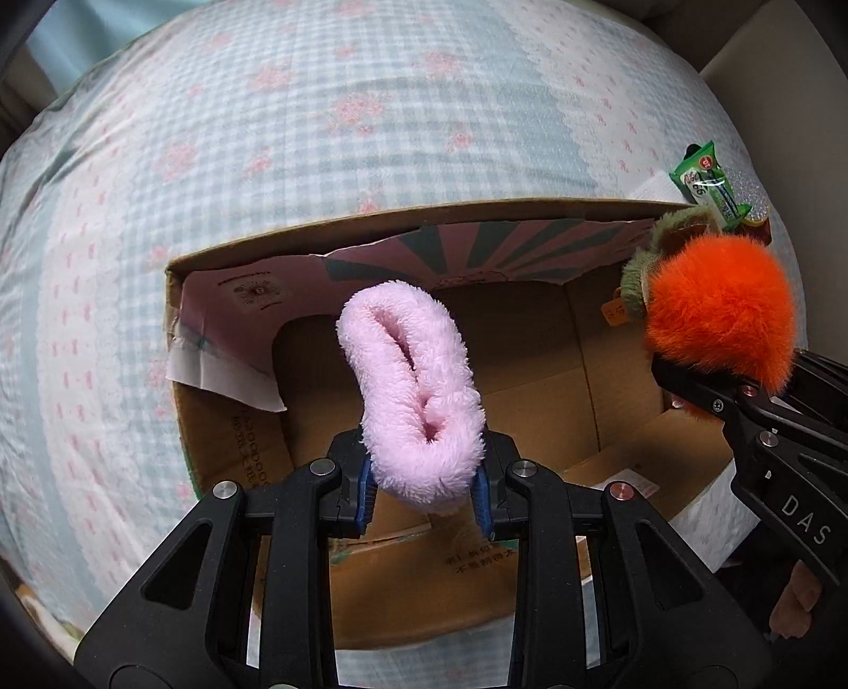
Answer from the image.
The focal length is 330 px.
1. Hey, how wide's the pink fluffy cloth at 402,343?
~3.2 cm
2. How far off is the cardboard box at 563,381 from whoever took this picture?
~21.5 cm
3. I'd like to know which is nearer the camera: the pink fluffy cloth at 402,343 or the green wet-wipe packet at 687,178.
the pink fluffy cloth
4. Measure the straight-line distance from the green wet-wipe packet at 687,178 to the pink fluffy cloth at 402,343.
~37.4 cm
